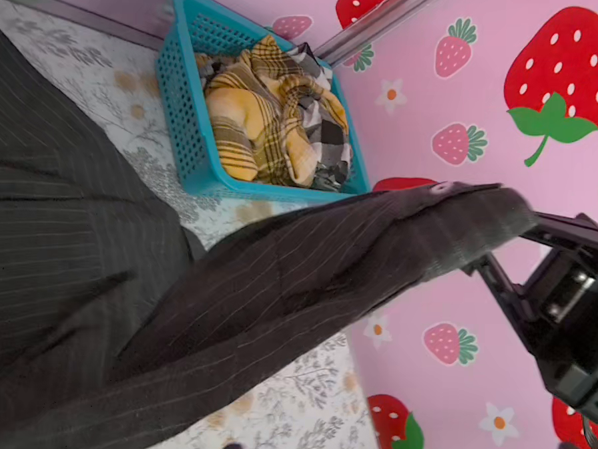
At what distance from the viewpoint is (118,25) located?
67.1 cm

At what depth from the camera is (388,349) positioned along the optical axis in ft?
2.632

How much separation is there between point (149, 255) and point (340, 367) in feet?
1.182

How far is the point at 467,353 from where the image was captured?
0.706m

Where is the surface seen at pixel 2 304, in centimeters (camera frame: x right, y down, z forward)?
(-24.6, 6.3, 46.2)

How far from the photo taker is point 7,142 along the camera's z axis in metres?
0.507

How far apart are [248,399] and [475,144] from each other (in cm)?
48.5

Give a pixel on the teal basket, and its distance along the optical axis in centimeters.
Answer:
(183, 95), 61.4 centimeters

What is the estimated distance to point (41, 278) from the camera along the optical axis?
487 millimetres

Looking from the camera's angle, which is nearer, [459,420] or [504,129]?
[504,129]

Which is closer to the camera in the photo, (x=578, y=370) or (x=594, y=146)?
(x=578, y=370)

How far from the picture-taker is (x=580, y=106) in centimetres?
58.1

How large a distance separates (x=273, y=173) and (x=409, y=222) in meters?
0.492

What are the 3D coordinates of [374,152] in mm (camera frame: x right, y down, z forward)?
(143, -123, 816)

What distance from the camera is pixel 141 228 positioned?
0.551m

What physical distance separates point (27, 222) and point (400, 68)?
578 mm

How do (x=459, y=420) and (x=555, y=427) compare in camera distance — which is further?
(x=459, y=420)

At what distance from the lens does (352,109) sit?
0.845 meters
